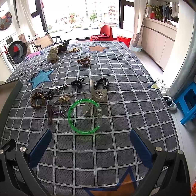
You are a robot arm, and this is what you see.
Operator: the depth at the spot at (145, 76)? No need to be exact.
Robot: approx. 32 cm
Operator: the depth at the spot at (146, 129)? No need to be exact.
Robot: approx. 19 cm
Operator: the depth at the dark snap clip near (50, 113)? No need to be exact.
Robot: approx. 22 cm
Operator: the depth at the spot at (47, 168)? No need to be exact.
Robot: approx. 13 cm
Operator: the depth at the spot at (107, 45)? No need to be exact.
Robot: approx. 53 cm
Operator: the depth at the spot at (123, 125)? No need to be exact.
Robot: approx. 20 cm
